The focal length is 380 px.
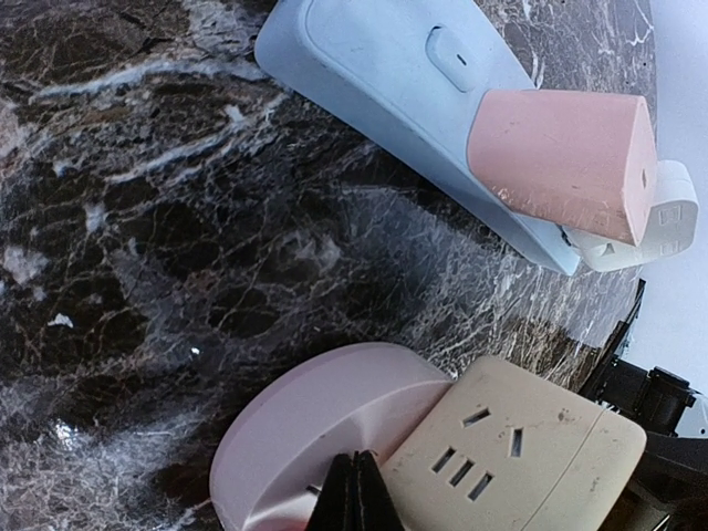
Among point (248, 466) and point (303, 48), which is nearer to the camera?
point (303, 48)

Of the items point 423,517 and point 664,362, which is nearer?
point 423,517

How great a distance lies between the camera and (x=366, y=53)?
67 millimetres

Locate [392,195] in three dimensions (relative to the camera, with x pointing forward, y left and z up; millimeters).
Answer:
(117, -15, 22)

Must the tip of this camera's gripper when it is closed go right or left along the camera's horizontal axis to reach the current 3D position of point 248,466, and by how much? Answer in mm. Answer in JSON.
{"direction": "left", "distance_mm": 28}

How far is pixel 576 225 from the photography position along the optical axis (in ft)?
0.292

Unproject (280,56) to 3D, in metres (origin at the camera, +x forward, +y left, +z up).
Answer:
(0.069, 0.013, 0.043)

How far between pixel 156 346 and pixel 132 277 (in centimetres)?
1.9

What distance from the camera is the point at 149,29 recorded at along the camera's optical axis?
64mm

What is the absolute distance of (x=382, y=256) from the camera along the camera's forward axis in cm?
12.2

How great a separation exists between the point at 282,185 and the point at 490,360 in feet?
0.247

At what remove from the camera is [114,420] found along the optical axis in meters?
0.083

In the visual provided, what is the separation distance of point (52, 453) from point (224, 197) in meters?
0.085

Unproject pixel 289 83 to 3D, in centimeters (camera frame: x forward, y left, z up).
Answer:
(8.2, 1.3, 4.3)

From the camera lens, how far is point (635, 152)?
60 mm

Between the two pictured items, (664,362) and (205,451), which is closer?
(205,451)

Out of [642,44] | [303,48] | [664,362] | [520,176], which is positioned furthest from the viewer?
[664,362]

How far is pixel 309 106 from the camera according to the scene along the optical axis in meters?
0.092

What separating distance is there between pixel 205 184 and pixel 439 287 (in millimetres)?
97

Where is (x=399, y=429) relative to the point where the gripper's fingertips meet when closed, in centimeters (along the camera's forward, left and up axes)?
(0.8, -1.3, 0.8)

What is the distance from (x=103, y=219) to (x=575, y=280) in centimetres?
28.6

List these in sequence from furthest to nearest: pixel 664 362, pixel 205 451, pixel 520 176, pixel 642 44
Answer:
1. pixel 664 362
2. pixel 642 44
3. pixel 205 451
4. pixel 520 176

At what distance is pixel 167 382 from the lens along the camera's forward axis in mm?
90

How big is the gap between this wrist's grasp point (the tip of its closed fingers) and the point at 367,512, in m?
0.030

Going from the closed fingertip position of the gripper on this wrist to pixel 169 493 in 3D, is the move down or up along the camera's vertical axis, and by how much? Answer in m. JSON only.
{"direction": "down", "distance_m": 0.019}

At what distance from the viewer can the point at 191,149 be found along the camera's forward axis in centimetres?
7.8
